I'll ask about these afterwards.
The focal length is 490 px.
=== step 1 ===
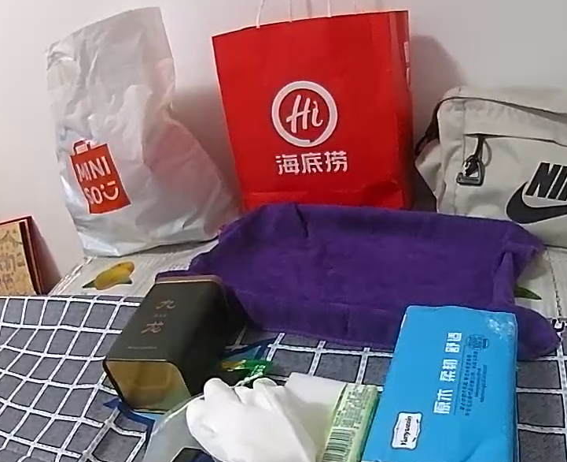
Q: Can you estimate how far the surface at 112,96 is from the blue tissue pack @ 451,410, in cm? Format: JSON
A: {"answer_cm": 53.0}
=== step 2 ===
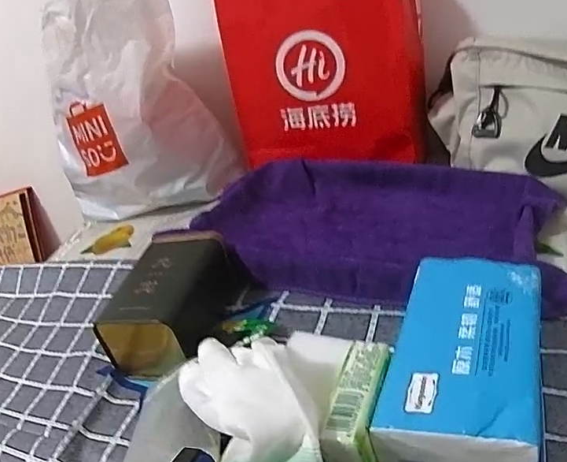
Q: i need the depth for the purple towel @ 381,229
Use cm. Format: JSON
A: {"answer_cm": 48.9}
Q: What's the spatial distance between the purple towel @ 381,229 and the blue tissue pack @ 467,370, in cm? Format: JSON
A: {"answer_cm": 26.6}
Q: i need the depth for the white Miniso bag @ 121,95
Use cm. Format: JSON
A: {"answer_cm": 55.4}
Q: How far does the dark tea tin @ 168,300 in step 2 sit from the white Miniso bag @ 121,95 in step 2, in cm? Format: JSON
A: {"answer_cm": 31.1}
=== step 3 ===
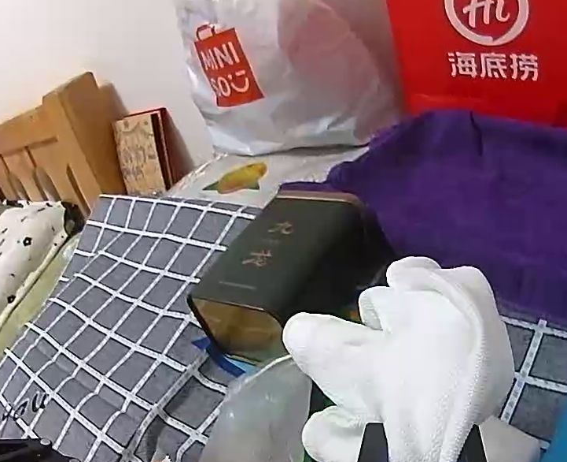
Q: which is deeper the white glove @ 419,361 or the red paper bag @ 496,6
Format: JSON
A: {"answer": "red paper bag"}
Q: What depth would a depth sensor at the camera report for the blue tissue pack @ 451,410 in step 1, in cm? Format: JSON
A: {"answer_cm": 26.1}
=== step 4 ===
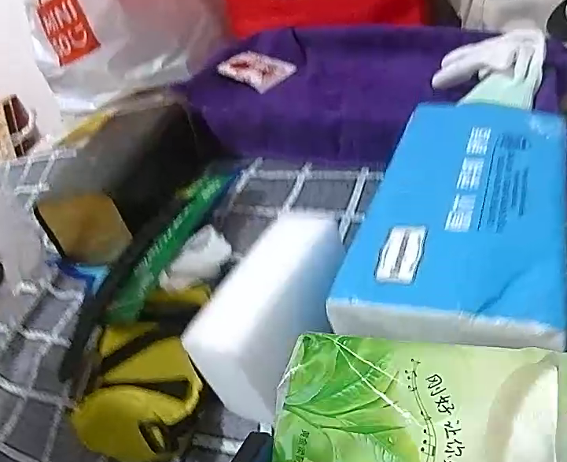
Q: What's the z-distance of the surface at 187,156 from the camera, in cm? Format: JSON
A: {"answer_cm": 36.4}
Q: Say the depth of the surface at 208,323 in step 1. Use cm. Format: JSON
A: {"answer_cm": 42.3}
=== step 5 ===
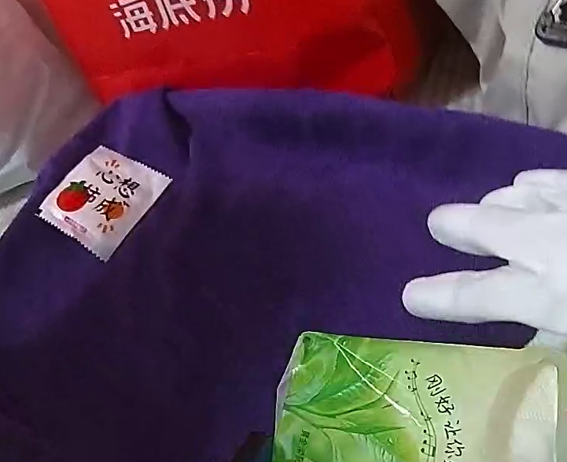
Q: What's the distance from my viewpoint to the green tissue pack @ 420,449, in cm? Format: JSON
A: {"answer_cm": 9.7}
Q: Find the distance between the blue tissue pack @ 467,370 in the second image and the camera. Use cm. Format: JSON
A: {"answer_cm": 23.5}
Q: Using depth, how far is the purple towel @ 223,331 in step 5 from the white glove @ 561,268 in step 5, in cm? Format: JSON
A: {"answer_cm": 13.3}
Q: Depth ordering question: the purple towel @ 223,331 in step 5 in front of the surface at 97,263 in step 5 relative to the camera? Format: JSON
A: {"answer": true}
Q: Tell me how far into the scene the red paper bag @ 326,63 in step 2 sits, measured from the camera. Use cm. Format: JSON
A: {"answer_cm": 54.5}
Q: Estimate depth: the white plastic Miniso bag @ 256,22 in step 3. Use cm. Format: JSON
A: {"answer_cm": 47.6}
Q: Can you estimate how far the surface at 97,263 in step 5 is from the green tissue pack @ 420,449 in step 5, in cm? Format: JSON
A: {"answer_cm": 21.0}
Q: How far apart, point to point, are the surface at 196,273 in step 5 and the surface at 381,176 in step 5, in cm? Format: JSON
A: {"answer_cm": 9.7}
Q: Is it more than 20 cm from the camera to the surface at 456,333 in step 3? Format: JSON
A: {"answer": false}
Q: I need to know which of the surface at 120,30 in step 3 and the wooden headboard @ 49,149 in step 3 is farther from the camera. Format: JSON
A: {"answer": "wooden headboard @ 49,149 in step 3"}
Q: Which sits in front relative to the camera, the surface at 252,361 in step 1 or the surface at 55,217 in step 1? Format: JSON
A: {"answer": "surface at 252,361 in step 1"}
